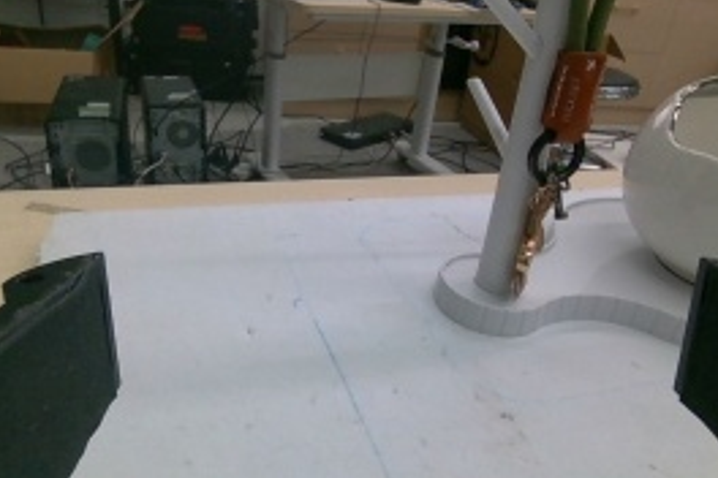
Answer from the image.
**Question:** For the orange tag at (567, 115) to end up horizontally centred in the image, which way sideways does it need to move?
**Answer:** left

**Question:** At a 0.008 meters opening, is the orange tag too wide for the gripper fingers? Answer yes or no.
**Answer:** Yes

